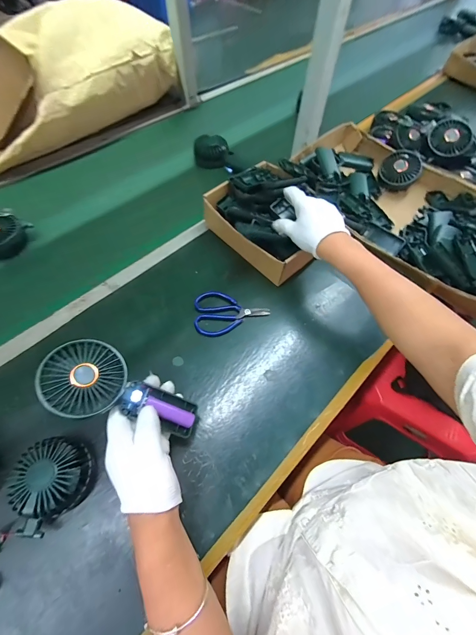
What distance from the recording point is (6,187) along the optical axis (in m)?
0.67

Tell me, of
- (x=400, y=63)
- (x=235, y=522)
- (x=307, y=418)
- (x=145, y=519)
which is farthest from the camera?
(x=400, y=63)

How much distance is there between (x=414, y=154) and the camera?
64.6cm

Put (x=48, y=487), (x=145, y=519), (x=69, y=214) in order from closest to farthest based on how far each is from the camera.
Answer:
1. (x=145, y=519)
2. (x=48, y=487)
3. (x=69, y=214)

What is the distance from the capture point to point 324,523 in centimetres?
28.7

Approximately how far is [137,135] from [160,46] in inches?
8.53

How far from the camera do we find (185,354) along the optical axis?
0.46 meters

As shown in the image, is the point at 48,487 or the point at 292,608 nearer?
the point at 292,608

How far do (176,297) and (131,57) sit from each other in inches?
25.84

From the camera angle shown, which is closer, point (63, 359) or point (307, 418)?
point (63, 359)

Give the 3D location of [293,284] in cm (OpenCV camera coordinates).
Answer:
(10.4, -6.2, 53.2)

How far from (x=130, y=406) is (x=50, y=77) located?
30.64 inches

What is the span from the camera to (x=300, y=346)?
1.553ft

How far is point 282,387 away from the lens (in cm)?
44.0

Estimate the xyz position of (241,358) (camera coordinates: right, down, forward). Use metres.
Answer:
(0.006, 0.066, 0.461)

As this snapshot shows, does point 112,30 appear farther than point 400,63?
No

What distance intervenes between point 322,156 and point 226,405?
556 mm

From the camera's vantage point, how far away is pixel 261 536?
0.40m

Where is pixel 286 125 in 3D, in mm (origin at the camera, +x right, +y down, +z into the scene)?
(124, -496, 735)

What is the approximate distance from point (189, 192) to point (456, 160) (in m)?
0.70

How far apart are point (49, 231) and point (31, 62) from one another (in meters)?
0.36

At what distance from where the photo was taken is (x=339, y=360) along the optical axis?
1.572 feet

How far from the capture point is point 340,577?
22.4 centimetres
